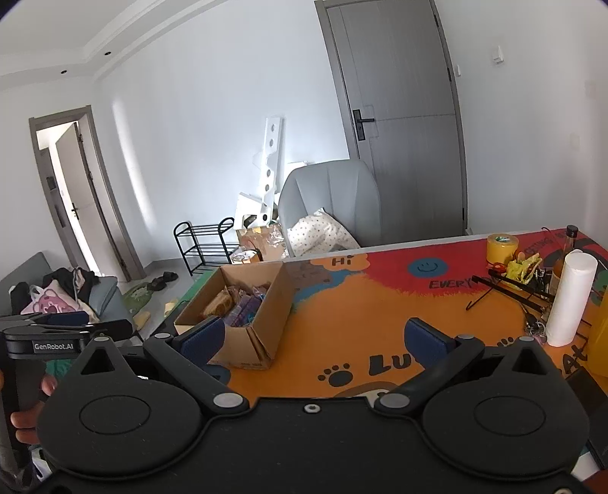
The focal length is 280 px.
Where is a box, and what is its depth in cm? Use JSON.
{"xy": [250, 347], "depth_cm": 40.4}
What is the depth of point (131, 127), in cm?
222.3
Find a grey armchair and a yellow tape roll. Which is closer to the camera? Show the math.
Grey armchair: pixel (342, 187), depth ≈ 126.1 cm
Yellow tape roll: pixel (503, 246), depth ≈ 51.5 cm
Comparison: 51.5 < 126.1
Closer to the camera: yellow tape roll
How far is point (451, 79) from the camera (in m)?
1.584
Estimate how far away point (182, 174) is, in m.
2.355
